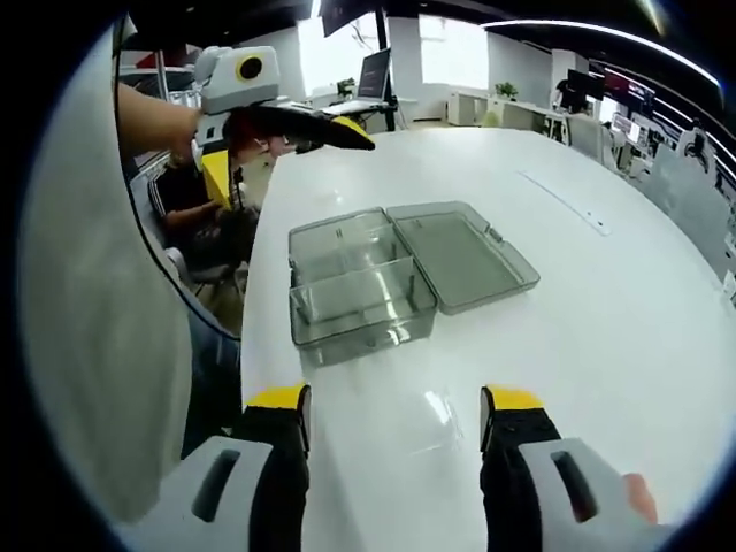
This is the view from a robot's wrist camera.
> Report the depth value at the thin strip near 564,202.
Roughly 0.379 meters.
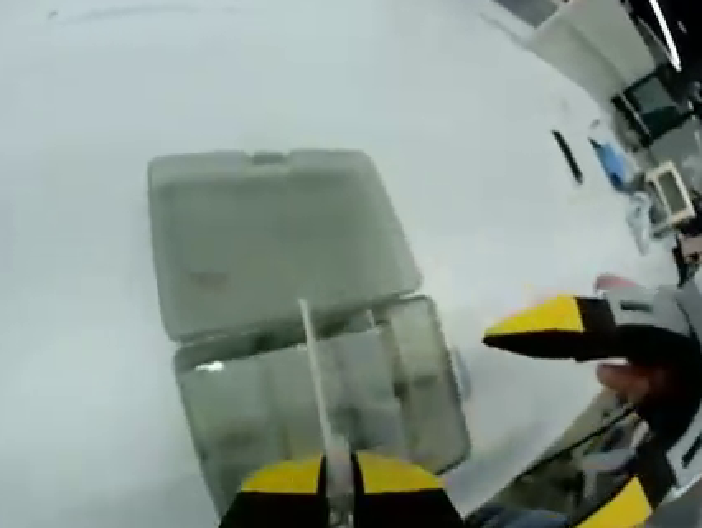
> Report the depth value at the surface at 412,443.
Roughly 0.206 meters.
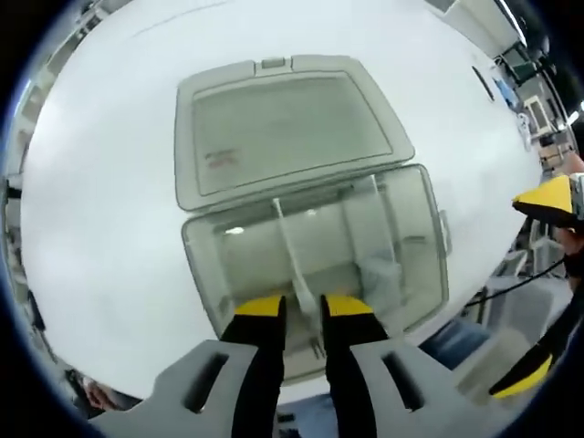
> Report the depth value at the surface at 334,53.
Roughly 0.171 meters.
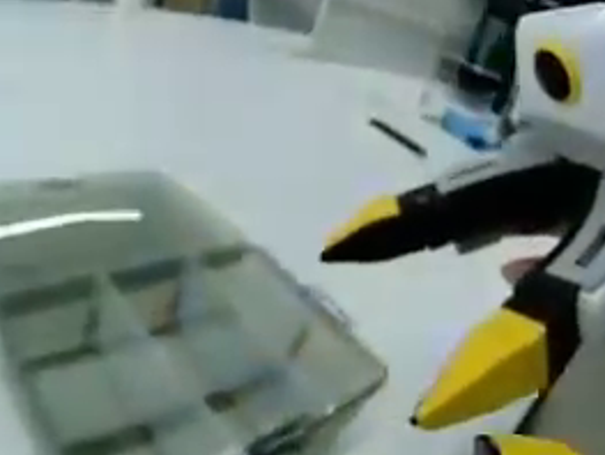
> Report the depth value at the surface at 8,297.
Roughly 0.191 meters.
